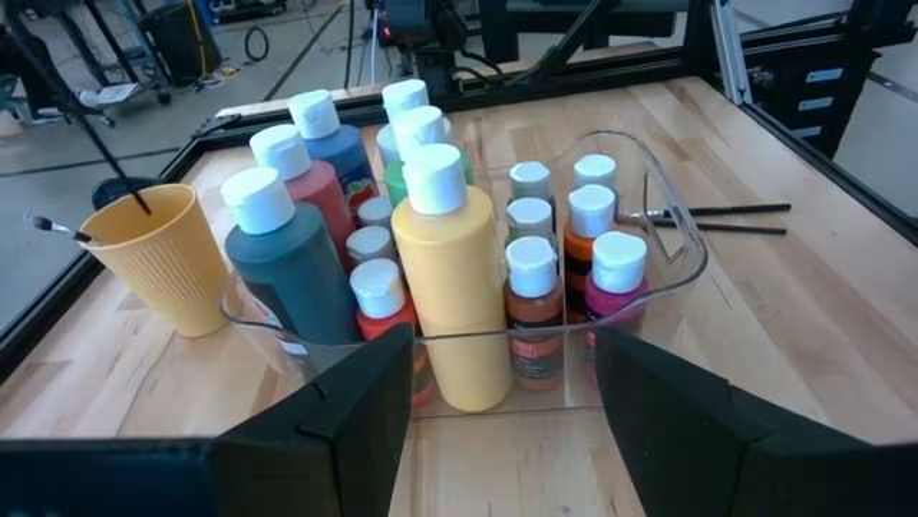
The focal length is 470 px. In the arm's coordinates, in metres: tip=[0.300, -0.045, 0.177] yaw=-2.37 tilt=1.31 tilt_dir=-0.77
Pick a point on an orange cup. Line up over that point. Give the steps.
Orange cup: at (151, 266)
Spot straight below the gripper: below the picture
Error right in the picture ≈ -0.244 m
Error up in the picture ≈ 0.187 m
Picture right, in the arm's axes = (cos(yaw), sin(yaw)) = (cos(-2.37), sin(-2.37)) = (-0.717, -0.697)
Picture up, in the arm's axes = (-sin(yaw), cos(yaw)) = (0.697, -0.717)
Move = error right × picture right + error up × picture up = -0.244 × (-0.717, -0.697) + 0.187 × (0.697, -0.717) = (0.305, 0.036) m
New position = tip + move = (0.300, -0.045) + (0.305, 0.036) = (0.605, -0.009) m
Length of the move = √(0.305² + 0.036²) = 0.307 m
Lined up already (within 0.02 m)? 0.307 ≥ 0.02, so no
